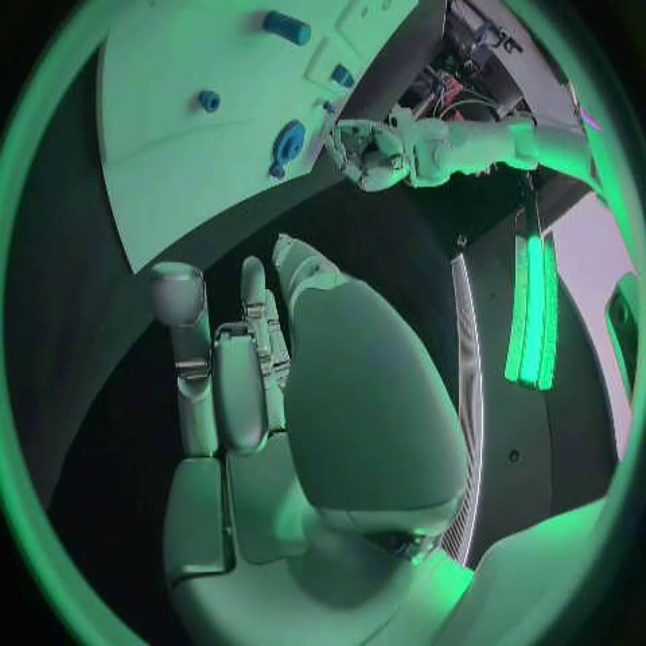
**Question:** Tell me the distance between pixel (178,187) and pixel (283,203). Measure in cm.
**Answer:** 30.4

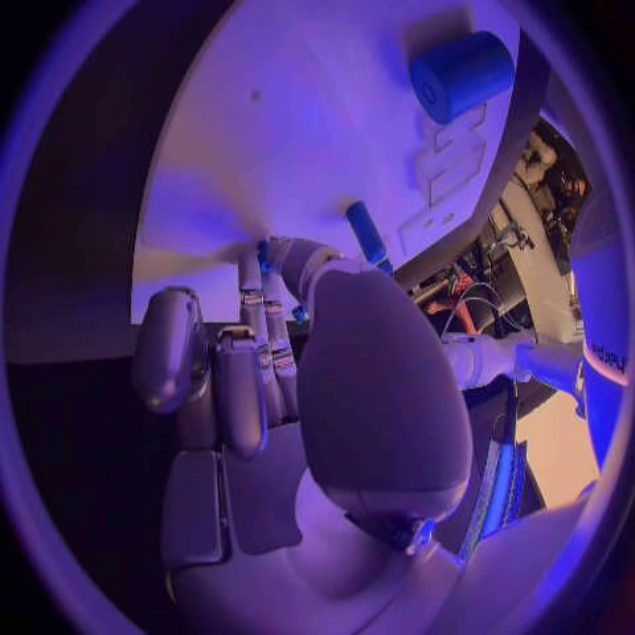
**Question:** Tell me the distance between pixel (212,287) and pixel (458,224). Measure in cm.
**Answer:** 41.8

